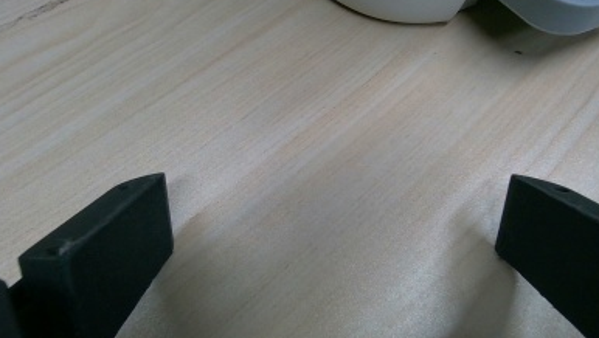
Which is farther out, the point at <534, 237> or the point at <233, 234>? Return JSON. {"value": "point at <233, 234>"}
Which is farther out, the pedal at pixel <564, 0> or the point at <253, 11>? Return JSON. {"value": "point at <253, 11>"}
Which is farther out, the point at <259, 3> or the point at <536, 140>? Return JSON. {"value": "point at <259, 3>"}
Which is farther out, the point at <567, 203> or the point at <128, 82>? Return JSON. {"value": "point at <128, 82>"}
